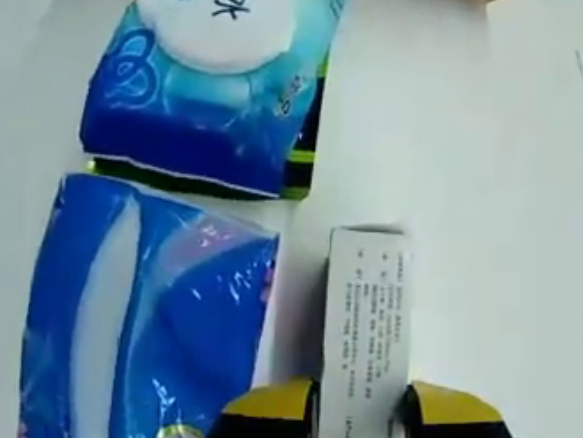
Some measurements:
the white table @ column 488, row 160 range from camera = 0.20 meters
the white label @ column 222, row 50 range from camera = 0.12 meters
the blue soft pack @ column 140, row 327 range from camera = 0.11 meters
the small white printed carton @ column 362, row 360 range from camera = 0.11 meters
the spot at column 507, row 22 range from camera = 0.23 meters
